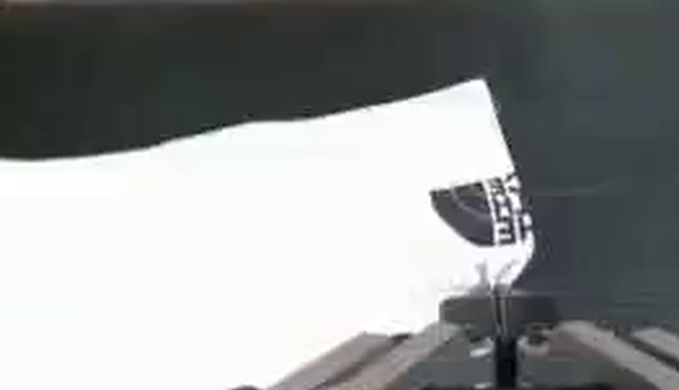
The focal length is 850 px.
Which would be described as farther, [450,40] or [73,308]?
[450,40]

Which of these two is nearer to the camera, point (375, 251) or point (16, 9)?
point (375, 251)

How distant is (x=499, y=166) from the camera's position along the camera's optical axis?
0.255 meters

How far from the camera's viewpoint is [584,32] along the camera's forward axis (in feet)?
0.956

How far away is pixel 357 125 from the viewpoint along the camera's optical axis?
0.910 ft

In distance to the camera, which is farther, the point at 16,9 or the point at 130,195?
the point at 16,9

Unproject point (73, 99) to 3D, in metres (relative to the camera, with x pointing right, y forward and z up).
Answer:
(-0.093, 0.314, 0.035)

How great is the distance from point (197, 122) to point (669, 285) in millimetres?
162

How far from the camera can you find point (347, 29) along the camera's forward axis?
1.036 ft

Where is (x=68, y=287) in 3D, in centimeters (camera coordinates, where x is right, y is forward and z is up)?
(-7.5, 25.3, -2.5)

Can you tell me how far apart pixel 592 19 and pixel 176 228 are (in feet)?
0.532

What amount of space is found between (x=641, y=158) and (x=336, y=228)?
94 millimetres

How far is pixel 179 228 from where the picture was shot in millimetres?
261

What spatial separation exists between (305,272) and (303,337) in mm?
21

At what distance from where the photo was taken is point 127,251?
25.8 centimetres

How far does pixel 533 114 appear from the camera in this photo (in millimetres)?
268

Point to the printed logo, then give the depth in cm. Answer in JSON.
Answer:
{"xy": [489, 213], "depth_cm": 24.4}

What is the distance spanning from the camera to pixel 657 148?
249 mm
